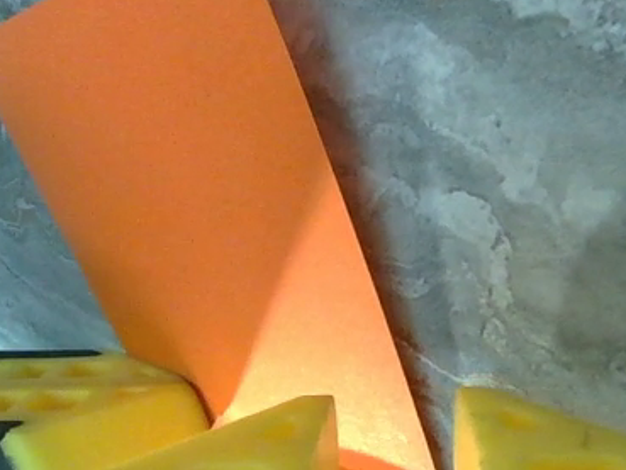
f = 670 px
What horizontal-and-vertical displacement aligns the gripper with the paper at (185, 173)?
Left: 1.5 inches, up: 0.8 inches.

By how much should the gripper move forward to bring its tips level with the paper at (185, 173)?
1.6 inches.

